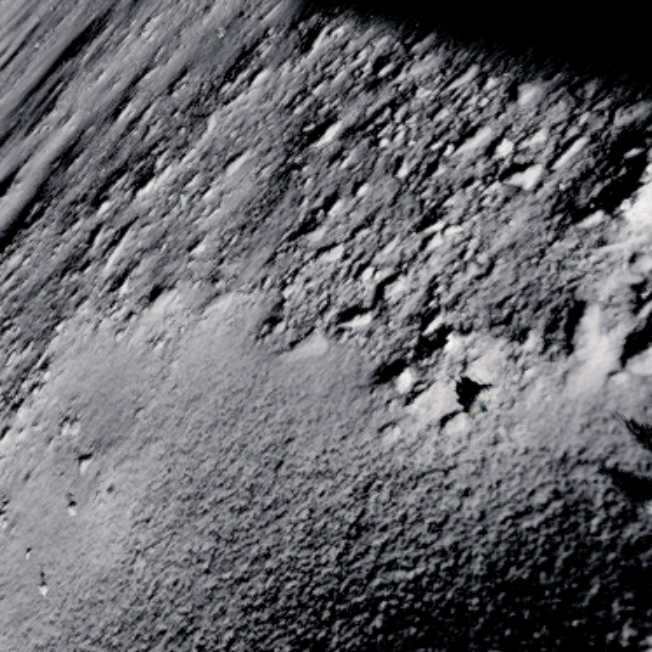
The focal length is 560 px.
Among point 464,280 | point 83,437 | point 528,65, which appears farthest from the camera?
point 83,437

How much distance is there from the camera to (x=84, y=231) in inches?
90.0

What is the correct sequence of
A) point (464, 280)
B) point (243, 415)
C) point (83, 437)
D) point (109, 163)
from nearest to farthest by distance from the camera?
point (464, 280) → point (243, 415) → point (83, 437) → point (109, 163)

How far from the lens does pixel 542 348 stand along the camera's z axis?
835 mm

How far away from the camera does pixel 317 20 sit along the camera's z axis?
2.04 m

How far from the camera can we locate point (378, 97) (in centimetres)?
150

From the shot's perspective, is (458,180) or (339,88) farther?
(339,88)

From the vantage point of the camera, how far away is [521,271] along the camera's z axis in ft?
3.05

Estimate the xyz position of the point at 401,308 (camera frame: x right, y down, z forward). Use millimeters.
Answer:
(131, -25, 1030)

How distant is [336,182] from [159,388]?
0.65 meters

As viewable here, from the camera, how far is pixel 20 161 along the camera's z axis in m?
3.92

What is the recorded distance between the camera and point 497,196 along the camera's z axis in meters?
1.05

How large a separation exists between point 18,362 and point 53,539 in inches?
35.3

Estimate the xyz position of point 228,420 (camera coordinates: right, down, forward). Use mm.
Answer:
(-205, 199, 1134)

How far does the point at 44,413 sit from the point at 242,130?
110cm

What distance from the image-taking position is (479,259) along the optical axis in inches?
39.0

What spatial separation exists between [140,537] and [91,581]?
16 centimetres

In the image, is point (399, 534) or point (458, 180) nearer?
point (399, 534)

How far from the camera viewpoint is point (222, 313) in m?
1.35

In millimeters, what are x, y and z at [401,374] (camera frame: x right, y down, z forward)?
(123, 87, 949)

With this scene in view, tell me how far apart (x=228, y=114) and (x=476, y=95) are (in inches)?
41.6

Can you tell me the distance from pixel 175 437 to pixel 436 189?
2.45ft

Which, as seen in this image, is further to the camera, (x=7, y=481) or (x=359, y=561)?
(x=7, y=481)
